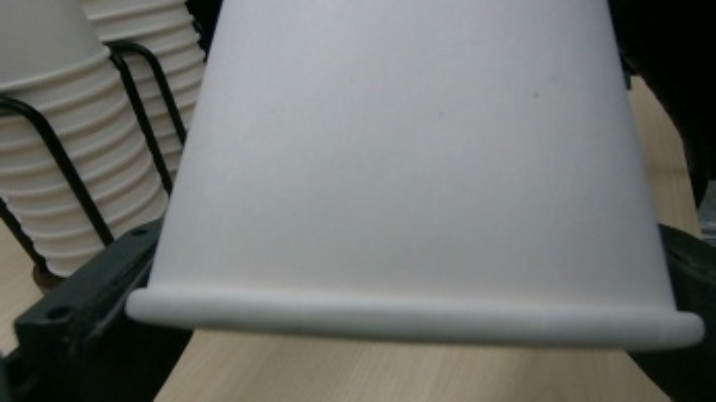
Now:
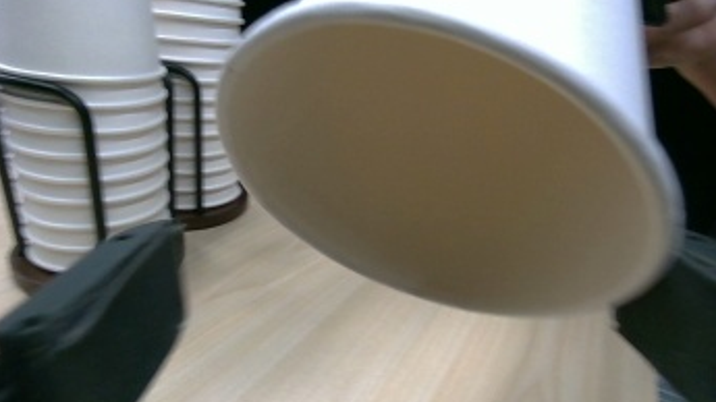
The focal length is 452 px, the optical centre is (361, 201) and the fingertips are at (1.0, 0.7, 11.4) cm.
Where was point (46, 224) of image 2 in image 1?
[49, 236]
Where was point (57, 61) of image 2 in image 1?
out of view
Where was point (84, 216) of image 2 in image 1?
[79, 219]
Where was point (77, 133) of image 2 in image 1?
[39, 140]
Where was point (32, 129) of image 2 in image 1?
out of view
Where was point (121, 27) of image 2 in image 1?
[44, 19]
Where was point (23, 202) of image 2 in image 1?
[22, 221]
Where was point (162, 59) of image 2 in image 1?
[104, 40]
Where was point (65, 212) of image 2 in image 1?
[60, 220]
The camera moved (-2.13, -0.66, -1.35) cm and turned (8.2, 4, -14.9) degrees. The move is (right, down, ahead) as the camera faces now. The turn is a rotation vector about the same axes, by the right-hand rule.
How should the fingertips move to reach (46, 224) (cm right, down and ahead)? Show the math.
In image 1: (49, 236)
Lens distortion: small
Without the rotation = (49, 236) rotated by (-8.2, -4, 14.9) degrees = (-10, 213)
Parallax in x = -10 - 46 = -56 px
Pixels from centre = -10 - 361 = -371 px
Depth = (focal length × move right - pixels from centre × move ahead) / parallax = (452 × (-2.13) - (-371) × (-1.35)) / (-56) = (-962.76 - 500.85) / (-56) = -1463.61 / (-56) = 26.1 cm
Right of the camera ≈ -18.4 cm
Down from the camera ≈ 1.3 cm
Offset = (right, down, depth) - fingertips = (-18.4, 1.3, 26.1) - (1.0, 0.7, 11.4) = (-19.4, 0.6, 14.7) cm
Between the fingers? no
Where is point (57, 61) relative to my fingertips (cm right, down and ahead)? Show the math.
In image 1: out of view, so can't triangulate
Estimated depth ≈ 22.7 cm
Right of the camera ≈ -15.4 cm
Down from the camera ≈ -7.2 cm
Offset = (right, down, depth) - fingertips = (-15.4, -7.2, 22.7) - (1.0, 0.7, 11.4) = (-16.4, -7.9, 11.3) cm
Between the fingers? no
